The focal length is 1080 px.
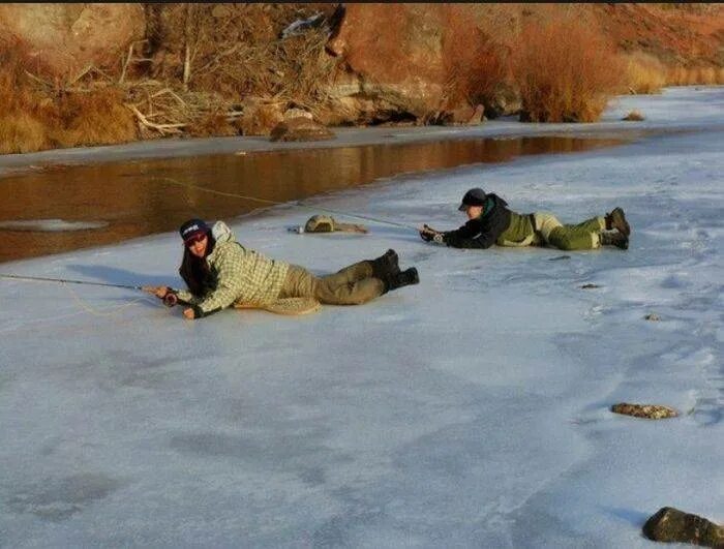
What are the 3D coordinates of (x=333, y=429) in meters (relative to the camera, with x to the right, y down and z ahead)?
(-0.13, 0.70, 4.88)

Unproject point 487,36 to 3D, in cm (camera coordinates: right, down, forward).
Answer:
(344, -651, 2966)

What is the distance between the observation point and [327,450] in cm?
462

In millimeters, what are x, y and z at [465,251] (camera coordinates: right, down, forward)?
(902, -198, 9406)

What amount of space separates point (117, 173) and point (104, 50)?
10.6 m

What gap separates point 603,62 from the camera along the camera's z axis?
26922mm

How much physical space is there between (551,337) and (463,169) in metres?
10.7

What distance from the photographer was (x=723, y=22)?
79.6 meters

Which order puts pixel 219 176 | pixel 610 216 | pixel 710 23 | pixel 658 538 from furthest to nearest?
pixel 710 23 → pixel 219 176 → pixel 610 216 → pixel 658 538

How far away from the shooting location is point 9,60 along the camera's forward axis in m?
23.9

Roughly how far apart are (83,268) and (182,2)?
20999 mm

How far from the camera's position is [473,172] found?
16.4 meters

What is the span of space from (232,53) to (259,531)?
25121 mm

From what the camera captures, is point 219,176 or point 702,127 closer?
point 219,176

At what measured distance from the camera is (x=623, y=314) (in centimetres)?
693

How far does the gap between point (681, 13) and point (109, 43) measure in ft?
195

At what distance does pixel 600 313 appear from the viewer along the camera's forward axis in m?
6.99

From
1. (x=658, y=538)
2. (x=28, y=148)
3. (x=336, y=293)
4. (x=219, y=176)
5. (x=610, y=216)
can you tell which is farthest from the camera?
(x=28, y=148)

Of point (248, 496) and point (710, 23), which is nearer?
point (248, 496)

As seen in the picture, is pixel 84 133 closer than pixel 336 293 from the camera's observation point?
No

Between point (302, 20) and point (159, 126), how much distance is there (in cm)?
667

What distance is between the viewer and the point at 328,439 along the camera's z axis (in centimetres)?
475

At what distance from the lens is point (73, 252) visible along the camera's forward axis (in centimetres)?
986
